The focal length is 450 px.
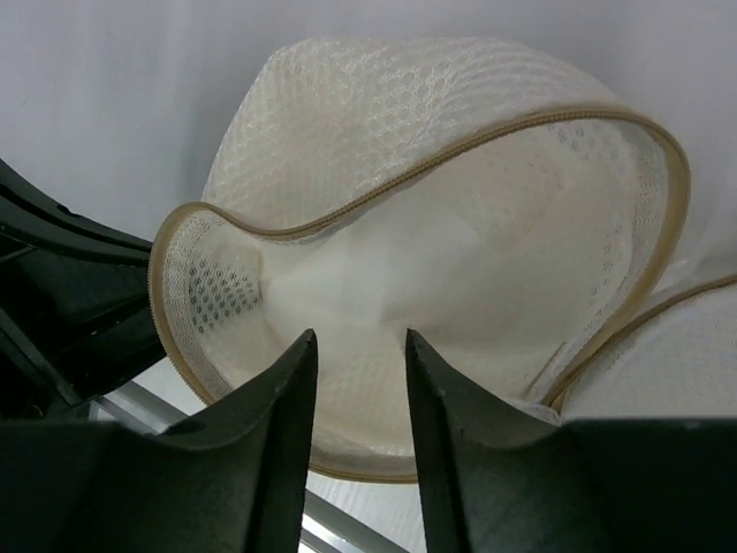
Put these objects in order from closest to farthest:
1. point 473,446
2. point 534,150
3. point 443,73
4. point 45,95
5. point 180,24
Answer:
point 473,446 → point 443,73 → point 534,150 → point 180,24 → point 45,95

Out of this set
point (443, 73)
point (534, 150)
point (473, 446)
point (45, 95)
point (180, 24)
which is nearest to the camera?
point (473, 446)

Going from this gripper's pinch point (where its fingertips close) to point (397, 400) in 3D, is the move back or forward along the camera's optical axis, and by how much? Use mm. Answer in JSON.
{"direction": "forward", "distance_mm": 31}

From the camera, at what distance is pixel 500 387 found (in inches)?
7.15

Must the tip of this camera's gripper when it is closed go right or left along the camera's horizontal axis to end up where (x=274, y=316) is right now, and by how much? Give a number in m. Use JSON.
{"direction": "left", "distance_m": 0.036}

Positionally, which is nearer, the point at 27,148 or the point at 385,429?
the point at 385,429

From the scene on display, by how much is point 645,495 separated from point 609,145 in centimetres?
16.3

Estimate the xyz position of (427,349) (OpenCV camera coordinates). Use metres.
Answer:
(0.017, 0.020, 0.126)

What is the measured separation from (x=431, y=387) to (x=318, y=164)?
101 mm

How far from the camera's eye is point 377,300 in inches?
7.26

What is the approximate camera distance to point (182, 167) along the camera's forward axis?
259mm

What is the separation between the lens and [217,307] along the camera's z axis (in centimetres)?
17.6

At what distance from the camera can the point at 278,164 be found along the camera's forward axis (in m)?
0.170

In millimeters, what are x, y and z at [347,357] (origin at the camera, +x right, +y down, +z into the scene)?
(-8, 33, 187)

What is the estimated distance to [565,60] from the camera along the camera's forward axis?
0.567ft

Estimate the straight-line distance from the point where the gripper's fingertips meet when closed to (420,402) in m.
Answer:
0.040

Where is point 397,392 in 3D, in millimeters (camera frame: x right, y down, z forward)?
(13, 46, 181)

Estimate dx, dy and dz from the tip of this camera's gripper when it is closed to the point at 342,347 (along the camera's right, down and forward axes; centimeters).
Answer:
(-0.8, 0.8, 3.8)

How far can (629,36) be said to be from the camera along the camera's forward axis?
0.540 feet

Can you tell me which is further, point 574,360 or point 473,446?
point 574,360

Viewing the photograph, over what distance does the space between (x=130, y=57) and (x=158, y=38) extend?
24mm

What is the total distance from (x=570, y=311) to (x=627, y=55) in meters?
0.098

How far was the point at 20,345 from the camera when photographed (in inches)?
6.16

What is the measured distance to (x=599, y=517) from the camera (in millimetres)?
34

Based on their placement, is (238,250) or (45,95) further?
(45,95)

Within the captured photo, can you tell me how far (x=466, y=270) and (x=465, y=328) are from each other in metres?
0.024

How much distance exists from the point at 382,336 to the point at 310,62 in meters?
0.107
